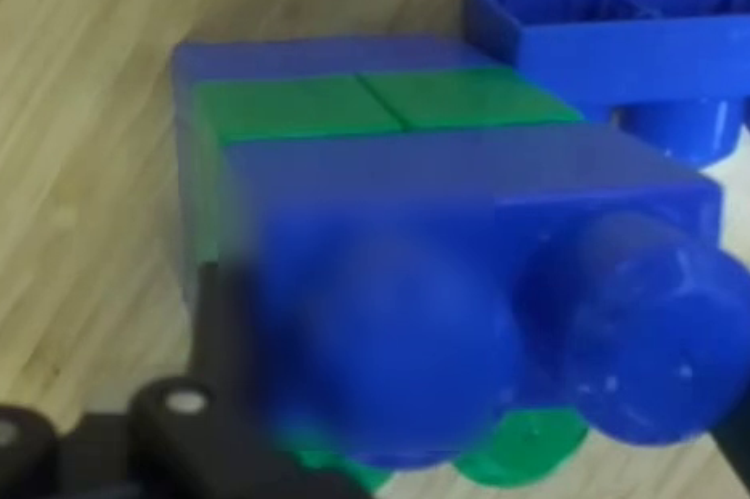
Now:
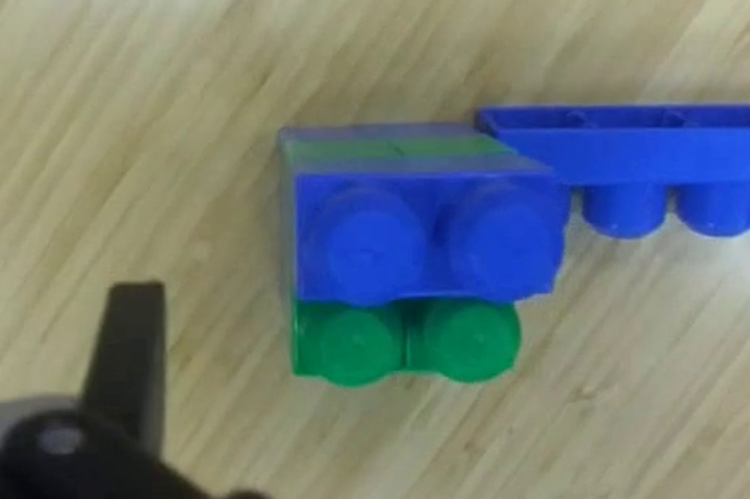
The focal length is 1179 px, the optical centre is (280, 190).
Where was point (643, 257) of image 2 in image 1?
hidden
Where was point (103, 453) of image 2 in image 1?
on the gripper
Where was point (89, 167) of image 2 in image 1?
out of view
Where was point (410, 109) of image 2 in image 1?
out of view
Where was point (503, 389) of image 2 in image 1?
hidden
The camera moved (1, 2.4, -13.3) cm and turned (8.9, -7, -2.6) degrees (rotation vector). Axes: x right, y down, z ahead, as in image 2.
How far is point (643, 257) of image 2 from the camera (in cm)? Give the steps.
Match in image 1: hidden, so can't triangulate
Estimated depth ≈ 40.8 cm
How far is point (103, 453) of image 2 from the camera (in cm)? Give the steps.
Match in image 1: it moves with the camera, so can't triangulate
Estimated depth ≈ 11.3 cm
